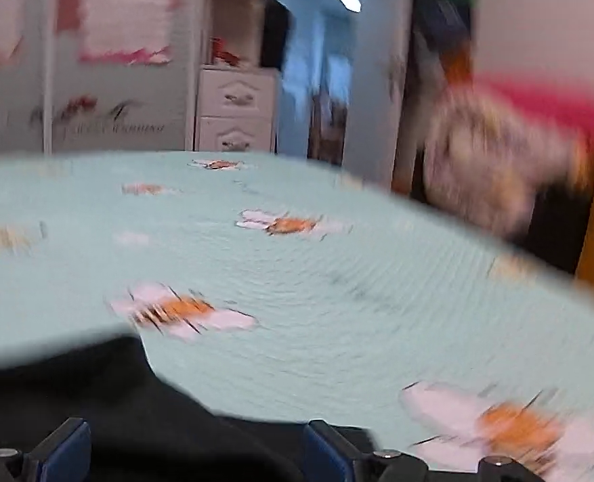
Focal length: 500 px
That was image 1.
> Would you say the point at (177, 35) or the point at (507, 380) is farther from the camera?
Probably the point at (177, 35).
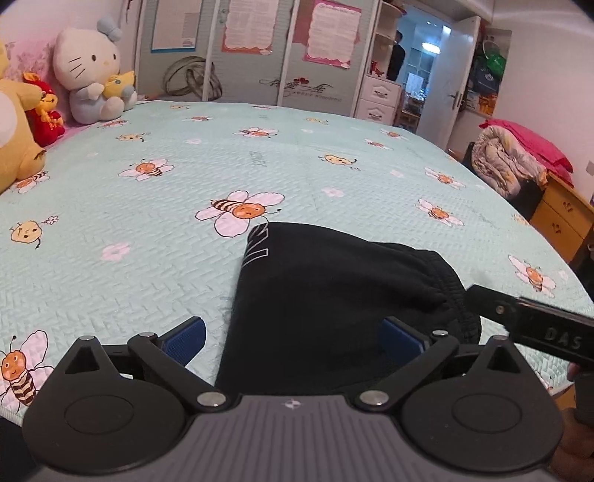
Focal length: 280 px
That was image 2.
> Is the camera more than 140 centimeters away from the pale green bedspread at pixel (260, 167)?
no
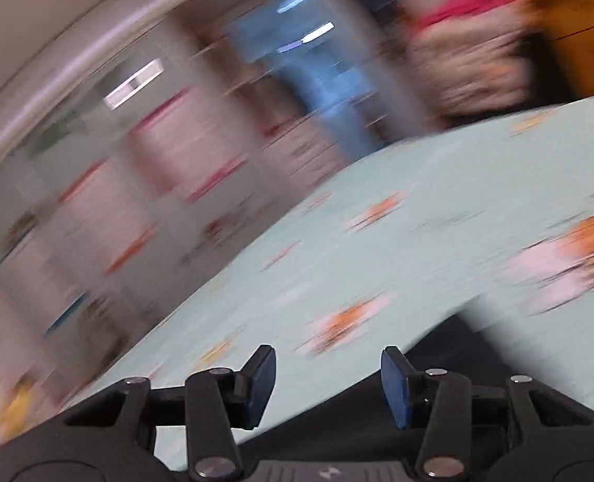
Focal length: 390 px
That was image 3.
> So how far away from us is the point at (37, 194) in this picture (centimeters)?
It's about 212 centimeters away.
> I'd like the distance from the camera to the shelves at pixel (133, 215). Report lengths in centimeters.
Close to 227 centimeters.
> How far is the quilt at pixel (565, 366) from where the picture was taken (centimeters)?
I'd say 20 centimeters.
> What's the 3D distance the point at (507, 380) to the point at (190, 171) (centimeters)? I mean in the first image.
About 90 centimeters apart.
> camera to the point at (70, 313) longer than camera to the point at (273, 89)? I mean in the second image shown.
no
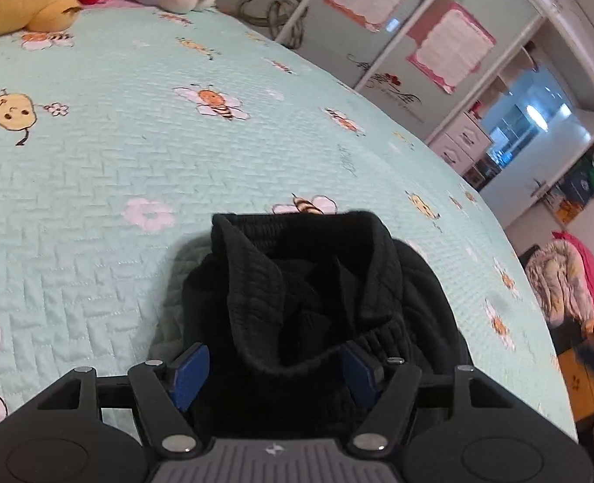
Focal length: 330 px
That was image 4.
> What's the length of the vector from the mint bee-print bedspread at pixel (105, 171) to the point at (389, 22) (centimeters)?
That's roughly 230 centimeters.
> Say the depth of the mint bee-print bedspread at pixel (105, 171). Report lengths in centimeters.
Roughly 29 centimeters.
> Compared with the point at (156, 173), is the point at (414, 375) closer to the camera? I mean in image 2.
yes
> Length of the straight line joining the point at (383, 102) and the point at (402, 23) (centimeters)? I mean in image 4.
It comes to 65 centimeters.
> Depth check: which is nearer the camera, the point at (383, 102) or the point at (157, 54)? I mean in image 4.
Going with the point at (157, 54).
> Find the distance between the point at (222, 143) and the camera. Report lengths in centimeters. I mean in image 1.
Its depth is about 239 centimeters.
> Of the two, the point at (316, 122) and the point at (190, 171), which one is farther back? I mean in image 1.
The point at (316, 122) is further away.
